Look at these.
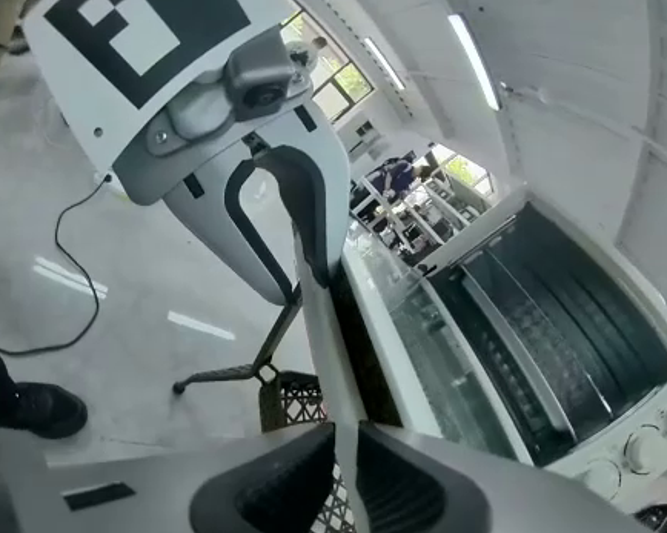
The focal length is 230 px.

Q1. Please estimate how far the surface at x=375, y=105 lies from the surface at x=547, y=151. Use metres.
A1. 4.43 m.

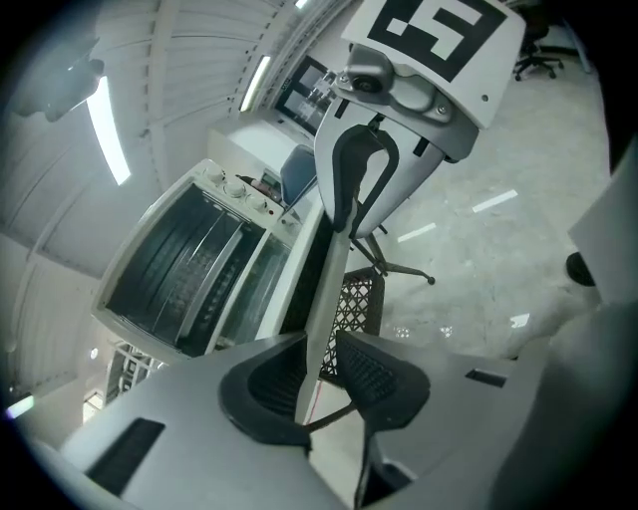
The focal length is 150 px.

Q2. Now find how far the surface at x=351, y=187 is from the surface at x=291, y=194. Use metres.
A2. 0.96 m.

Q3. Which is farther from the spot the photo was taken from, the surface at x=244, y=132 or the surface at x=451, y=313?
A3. The surface at x=244, y=132.

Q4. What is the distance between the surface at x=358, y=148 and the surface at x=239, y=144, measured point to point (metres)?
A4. 3.51 m.

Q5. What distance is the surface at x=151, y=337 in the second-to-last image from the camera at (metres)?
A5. 0.67 m.

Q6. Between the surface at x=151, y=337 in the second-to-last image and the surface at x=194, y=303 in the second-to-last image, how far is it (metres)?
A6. 0.25 m.

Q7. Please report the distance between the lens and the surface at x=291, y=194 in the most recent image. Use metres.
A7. 0.98 m.

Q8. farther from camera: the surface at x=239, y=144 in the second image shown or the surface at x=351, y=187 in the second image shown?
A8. The surface at x=239, y=144 in the second image shown.

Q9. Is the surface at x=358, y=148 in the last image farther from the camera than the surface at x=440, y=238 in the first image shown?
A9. No.

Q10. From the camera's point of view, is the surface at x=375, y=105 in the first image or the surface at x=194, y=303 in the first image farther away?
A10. The surface at x=375, y=105 in the first image.

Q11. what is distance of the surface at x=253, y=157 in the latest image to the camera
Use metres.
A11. 2.53 m.

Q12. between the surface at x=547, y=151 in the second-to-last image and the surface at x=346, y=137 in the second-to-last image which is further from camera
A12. The surface at x=346, y=137 in the second-to-last image.

